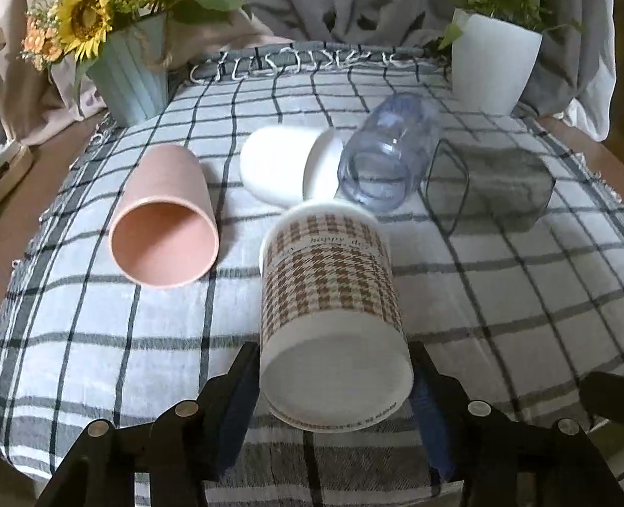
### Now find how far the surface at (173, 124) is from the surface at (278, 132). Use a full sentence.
Measured in 3D, the distance from the surface at (278, 132) to the surface at (173, 124) is 10.1 inches.

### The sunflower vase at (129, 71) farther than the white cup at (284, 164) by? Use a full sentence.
How much farther the sunflower vase at (129, 71) is than the white cup at (284, 164) from the camera: 5.2 inches.

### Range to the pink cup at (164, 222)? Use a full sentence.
The camera depth at the pink cup at (164, 222) is 9.2 inches.

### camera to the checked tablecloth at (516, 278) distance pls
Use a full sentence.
Relative to the camera, the checked tablecloth at (516, 278) sits at a depth of 7.9 inches.

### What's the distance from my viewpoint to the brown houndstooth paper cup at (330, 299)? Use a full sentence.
From the lens, the brown houndstooth paper cup at (330, 299) is about 4.0 inches away.

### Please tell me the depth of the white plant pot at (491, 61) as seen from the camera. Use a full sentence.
The distance between the camera and the white plant pot at (491, 61) comes out to 13.1 inches.

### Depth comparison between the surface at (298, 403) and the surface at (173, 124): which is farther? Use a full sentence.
Ranking the surface at (298, 403) and the surface at (173, 124) by depth, the farther comes out as the surface at (173, 124).

